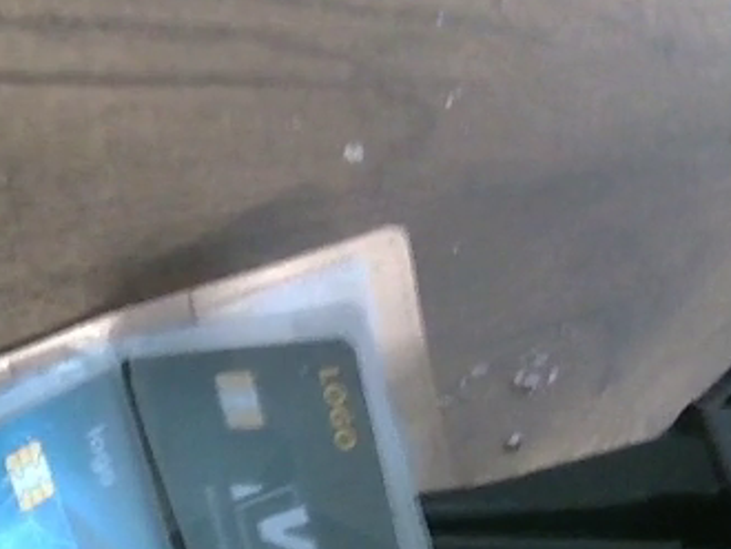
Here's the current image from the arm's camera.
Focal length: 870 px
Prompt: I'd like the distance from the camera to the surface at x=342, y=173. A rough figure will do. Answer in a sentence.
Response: The depth of the surface at x=342, y=173 is 25 centimetres.

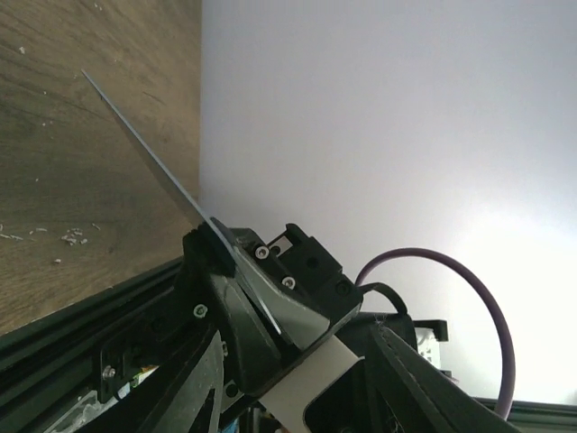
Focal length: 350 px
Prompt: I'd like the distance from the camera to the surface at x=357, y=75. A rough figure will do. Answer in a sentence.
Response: The depth of the surface at x=357, y=75 is 74 centimetres.

